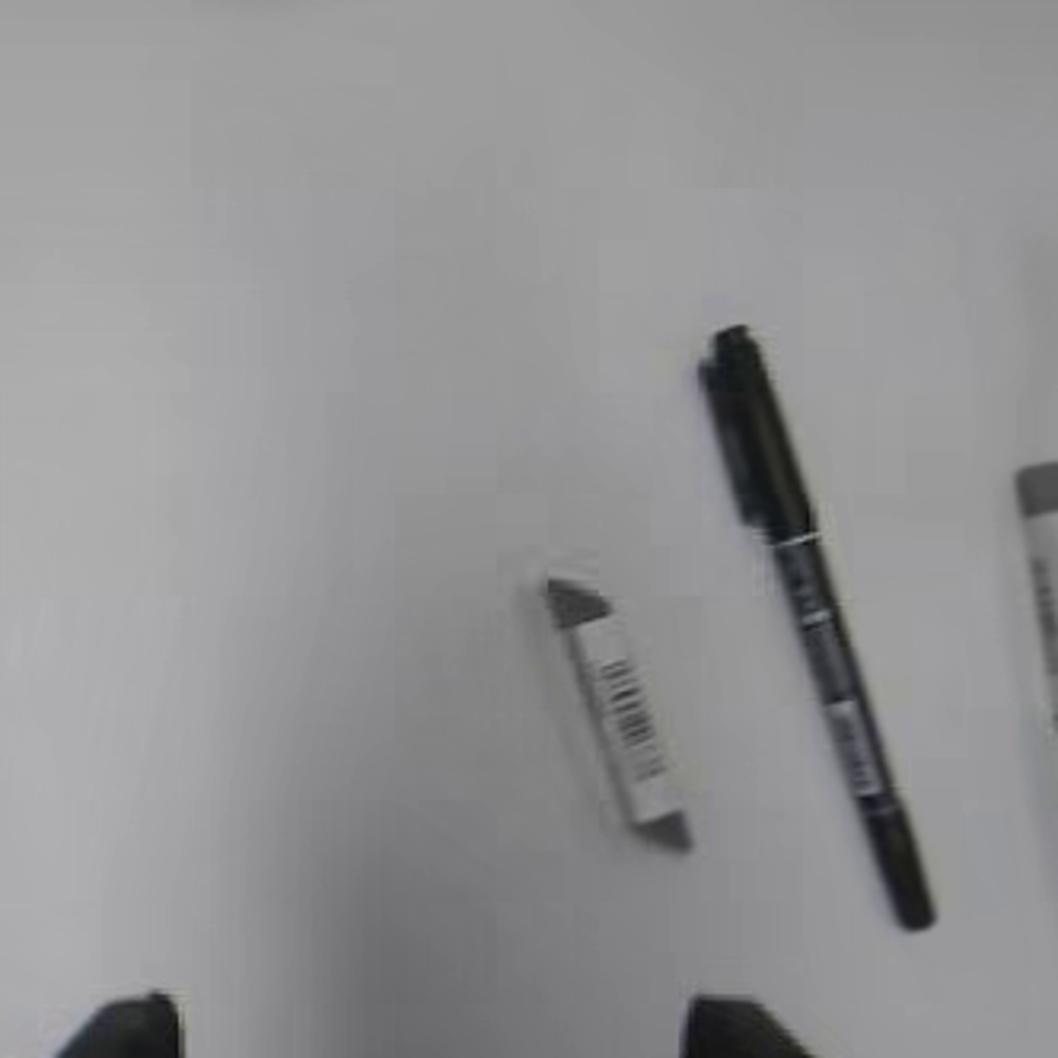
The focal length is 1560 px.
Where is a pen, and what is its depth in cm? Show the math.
Location: (760, 454)
Endpoints: (720, 332), (906, 928)
Apparent size = √((906 − 720)² + (928 − 332)²) = 624 px
True size ≈ 13.7 cm
Distance from the camera = focal length × true size / apparent size = 1560 × 13.7 / 624 = 34.2 cm
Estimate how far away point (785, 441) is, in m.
0.343
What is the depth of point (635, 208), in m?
0.349
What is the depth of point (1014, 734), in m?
0.355
